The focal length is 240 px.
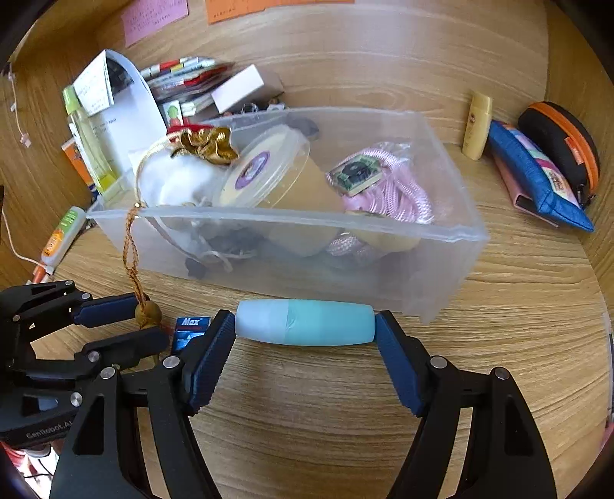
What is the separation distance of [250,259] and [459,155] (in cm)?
32.5

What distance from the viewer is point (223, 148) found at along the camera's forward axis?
0.454 feet

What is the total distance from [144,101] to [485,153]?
0.491 meters

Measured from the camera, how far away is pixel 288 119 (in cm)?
20.1

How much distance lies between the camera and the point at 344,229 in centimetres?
8.7

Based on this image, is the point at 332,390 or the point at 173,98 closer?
the point at 332,390

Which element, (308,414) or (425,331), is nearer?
(308,414)

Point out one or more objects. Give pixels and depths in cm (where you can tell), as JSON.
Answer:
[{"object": "wooden desk", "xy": [550, 358]}, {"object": "pale blue tube", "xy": [305, 321], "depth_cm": 11.1}, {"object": "clear plastic bin", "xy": [453, 234]}]

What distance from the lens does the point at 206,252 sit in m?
0.132

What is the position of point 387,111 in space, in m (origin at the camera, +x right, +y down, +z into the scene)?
(0.075, -0.129, 0.175)

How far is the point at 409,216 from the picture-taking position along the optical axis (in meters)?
0.133

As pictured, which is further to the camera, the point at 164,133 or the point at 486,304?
the point at 164,133

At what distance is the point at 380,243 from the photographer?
0.290ft

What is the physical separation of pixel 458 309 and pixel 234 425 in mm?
156

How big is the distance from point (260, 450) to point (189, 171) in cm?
17.6

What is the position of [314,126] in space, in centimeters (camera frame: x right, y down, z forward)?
(1.1, -12.2, 20.2)

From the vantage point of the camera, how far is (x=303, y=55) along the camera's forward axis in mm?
239

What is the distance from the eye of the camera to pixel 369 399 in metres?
0.106
